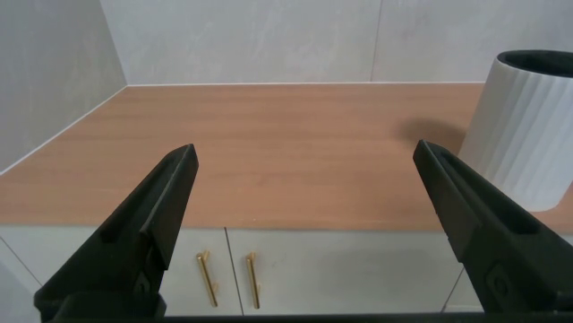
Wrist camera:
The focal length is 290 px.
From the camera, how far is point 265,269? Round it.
about 51 centimeters
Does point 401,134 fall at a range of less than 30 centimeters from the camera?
no
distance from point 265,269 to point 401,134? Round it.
about 40 centimeters
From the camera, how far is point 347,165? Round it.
about 53 centimeters
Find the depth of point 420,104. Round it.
about 77 centimeters
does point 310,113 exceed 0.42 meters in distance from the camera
yes
